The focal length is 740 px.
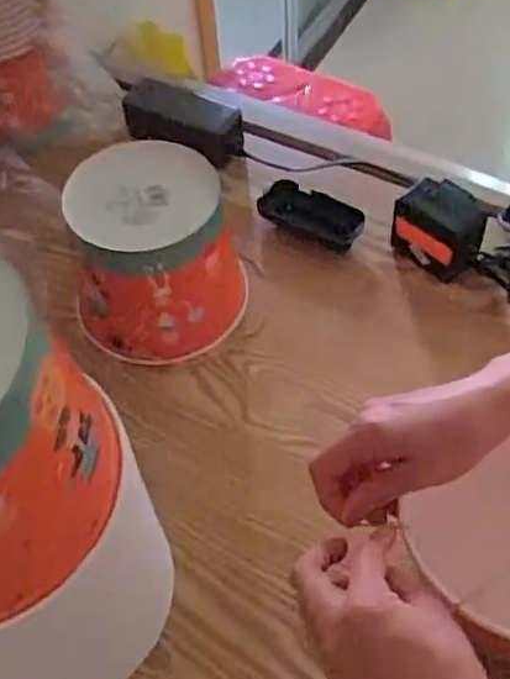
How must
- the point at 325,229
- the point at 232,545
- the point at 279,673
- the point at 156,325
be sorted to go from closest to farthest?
the point at 279,673 < the point at 232,545 < the point at 156,325 < the point at 325,229

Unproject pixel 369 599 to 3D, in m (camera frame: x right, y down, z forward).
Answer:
(0.057, 0.129, 0.365)

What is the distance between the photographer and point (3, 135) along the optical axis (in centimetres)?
79.6

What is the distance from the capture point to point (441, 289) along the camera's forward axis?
0.70 meters

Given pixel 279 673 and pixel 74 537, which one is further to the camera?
pixel 279 673

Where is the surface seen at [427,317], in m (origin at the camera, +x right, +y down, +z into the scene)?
(0.165, -0.021, 0.692)

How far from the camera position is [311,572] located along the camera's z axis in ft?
1.31

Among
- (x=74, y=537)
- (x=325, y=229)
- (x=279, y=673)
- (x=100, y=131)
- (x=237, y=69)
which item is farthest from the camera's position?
(x=237, y=69)

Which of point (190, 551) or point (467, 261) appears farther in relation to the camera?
point (467, 261)

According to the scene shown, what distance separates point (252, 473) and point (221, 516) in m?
0.04

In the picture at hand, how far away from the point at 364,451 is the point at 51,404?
7.49 inches

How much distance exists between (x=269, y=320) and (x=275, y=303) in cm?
2.0

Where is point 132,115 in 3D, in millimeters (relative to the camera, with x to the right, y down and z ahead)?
(-137, -251, 827)

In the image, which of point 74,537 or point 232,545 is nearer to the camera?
point 74,537

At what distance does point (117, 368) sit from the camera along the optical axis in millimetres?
650

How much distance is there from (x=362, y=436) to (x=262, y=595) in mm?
193

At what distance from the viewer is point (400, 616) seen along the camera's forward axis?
14.18 inches

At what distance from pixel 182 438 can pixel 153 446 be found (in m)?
0.02

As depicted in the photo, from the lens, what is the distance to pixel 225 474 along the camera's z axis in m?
0.60

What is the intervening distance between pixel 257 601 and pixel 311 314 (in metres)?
0.27

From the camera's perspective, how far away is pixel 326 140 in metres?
0.85

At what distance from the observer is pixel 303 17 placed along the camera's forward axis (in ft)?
8.53

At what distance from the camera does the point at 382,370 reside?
0.66 meters
